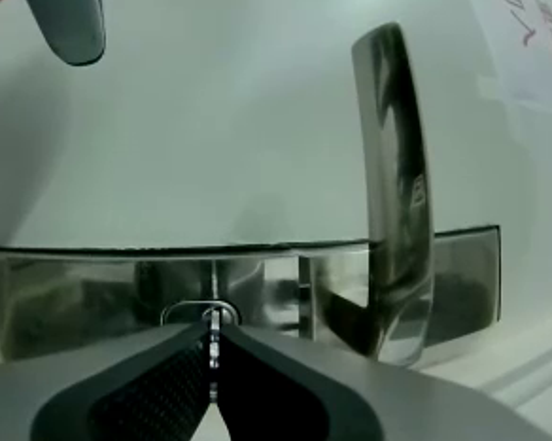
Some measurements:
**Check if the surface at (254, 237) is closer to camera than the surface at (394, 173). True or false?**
false

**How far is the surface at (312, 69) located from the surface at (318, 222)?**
0.095 m

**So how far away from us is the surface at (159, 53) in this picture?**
0.145 m

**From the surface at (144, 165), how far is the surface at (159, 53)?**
0.072 m

